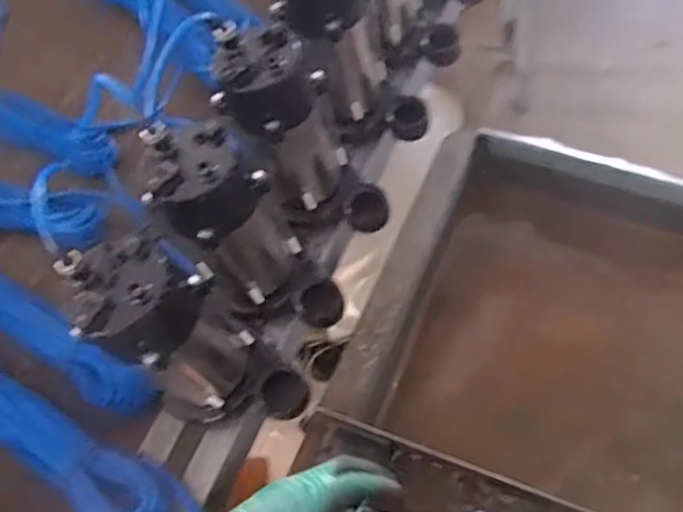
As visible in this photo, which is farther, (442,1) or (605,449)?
(442,1)

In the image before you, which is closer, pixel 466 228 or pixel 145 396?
pixel 145 396

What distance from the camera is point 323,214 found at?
0.77 m

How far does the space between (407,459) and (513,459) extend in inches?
7.79

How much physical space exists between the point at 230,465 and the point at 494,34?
140.3 cm

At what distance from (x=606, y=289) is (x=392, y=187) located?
834 millimetres

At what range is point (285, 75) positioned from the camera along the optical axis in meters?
0.62

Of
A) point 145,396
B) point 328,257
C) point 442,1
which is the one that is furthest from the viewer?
point 442,1

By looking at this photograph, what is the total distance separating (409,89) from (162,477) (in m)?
0.59

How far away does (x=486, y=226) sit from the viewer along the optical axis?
2.711 ft

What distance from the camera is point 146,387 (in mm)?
696

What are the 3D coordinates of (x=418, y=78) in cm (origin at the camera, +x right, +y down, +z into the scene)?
(11.3, -25.3, 90.2)

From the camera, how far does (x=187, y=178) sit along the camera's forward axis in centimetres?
57.6

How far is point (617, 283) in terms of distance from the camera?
0.77m

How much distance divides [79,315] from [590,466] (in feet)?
1.94

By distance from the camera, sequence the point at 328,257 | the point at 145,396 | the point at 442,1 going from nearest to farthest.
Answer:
1. the point at 145,396
2. the point at 328,257
3. the point at 442,1

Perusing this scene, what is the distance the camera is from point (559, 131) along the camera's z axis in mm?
1666

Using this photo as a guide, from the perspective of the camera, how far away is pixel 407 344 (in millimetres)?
818

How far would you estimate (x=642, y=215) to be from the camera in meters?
0.77

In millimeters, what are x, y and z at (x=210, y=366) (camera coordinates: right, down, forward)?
(-144, 126, 722)

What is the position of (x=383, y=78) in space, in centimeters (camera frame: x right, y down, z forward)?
(5.9, -23.4, 84.2)

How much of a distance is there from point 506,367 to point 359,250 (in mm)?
672

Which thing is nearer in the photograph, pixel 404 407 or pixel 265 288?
pixel 265 288
